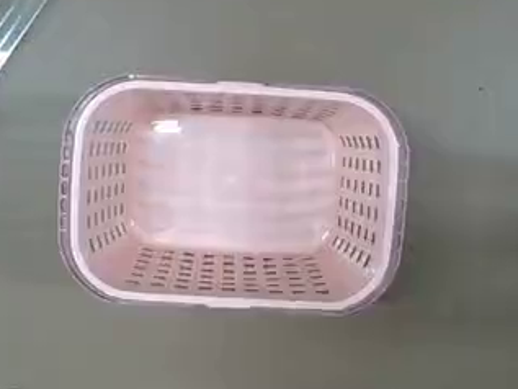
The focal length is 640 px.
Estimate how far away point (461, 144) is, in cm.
73.0
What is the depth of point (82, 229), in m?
0.561
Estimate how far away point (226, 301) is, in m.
0.566
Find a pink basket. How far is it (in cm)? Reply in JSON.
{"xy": [229, 195], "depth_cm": 72.2}
